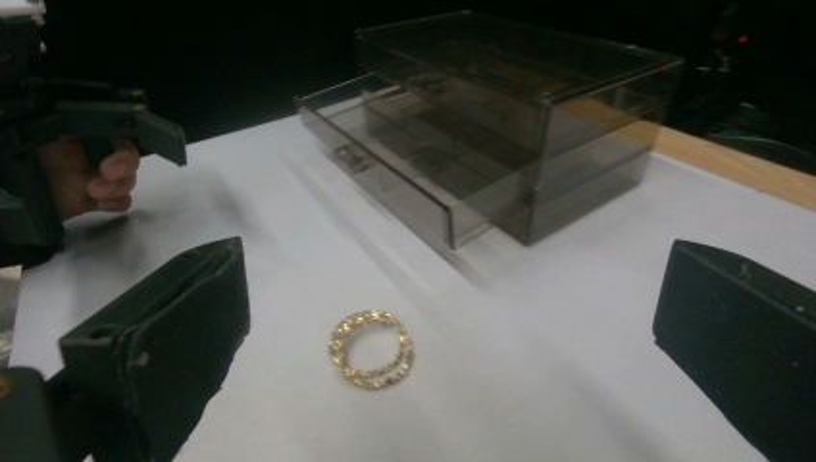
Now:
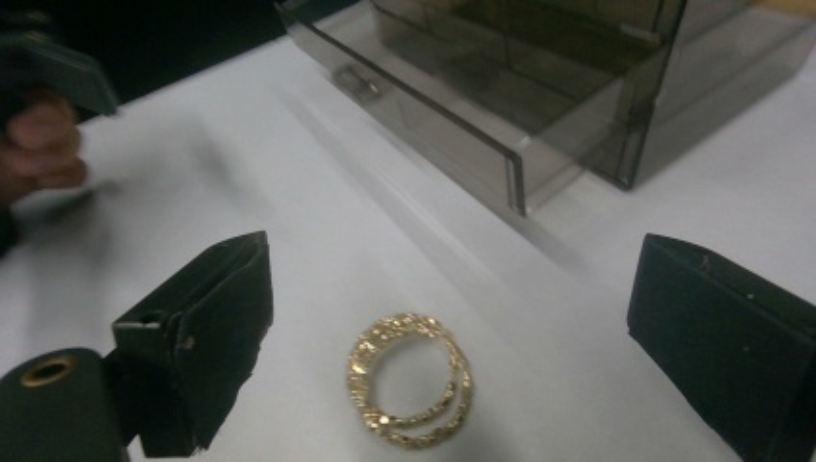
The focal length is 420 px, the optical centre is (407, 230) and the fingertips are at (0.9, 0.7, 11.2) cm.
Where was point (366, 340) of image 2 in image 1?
[344, 324]
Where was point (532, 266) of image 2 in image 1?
[458, 287]
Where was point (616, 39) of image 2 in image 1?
[520, 150]
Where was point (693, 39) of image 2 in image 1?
[558, 154]
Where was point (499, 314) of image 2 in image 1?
[434, 314]
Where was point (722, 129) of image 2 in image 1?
[592, 213]
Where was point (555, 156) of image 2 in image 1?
[475, 215]
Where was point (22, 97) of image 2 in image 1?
[115, 144]
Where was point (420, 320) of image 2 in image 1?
[381, 314]
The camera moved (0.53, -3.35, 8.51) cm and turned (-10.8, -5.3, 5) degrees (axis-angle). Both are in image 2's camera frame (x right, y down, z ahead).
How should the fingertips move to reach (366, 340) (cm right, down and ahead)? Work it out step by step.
Same point in image 1: (344, 324)
Lens distortion: small
With the camera's turn undone = (344, 324) rotated by (10.8, 5.3, -5) degrees = (389, 246)
Shift in y = 246 - 340 = -94 px
Pixels from centre = 246 - 230 = 16 px
Depth = (focal length * move down - pixels from centre * move ahead) / shift = (420 * (-3.35) - 16 * 8.51) / (-94) = (-1407 - 136.16) / (-94) = -1543.16 / (-94) = 16.4 cm
Right of the camera = (x - centre x) * depth / focal length = (366 - 407) * 16.4 / 420 = -1.6 cm
Down from the camera = (y - centre y) * depth / focal length = (340 - 230) * 16.4 / 420 = 4.3 cm
Offset = (right, down, depth) - fingertips = (-1.6, 4.3, 16.4) - (0.9, 0.7, 11.2) = (-2.5, 3.6, 5.2) cm
Between the fingers? no
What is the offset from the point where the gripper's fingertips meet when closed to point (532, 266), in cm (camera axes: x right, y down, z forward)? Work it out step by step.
Same point in image 1: (458, 287)
Lens distortion: small
With the camera's turn undone = (458, 287) rotated by (10.8, 5.3, -5) degrees = (499, 201)
Shift in y = 201 - 266 = -65 px
Pixels from centre = 201 - 230 = -29 px
Depth = (focal length * move down - pixels from centre * move ahead) / shift = (420 * (-3.35) - (-29) * 8.51) / (-65) = (-1407 - (-246.79)) / (-65) = -1160.21 / (-65) = 17.8 cm
Right of the camera = (x - centre x) * depth / focal length = (532 - 407) * 17.8 / 420 = 5.3 cm
Down from the camera = (y - centre y) * depth / focal length = (266 - 230) * 17.8 / 420 = 1.5 cm
Offset = (right, down, depth) - fingertips = (5.3, 1.5, 17.8) - (0.9, 0.7, 11.2) = (4.4, 0.8, 6.6) cm
Between the fingers? no
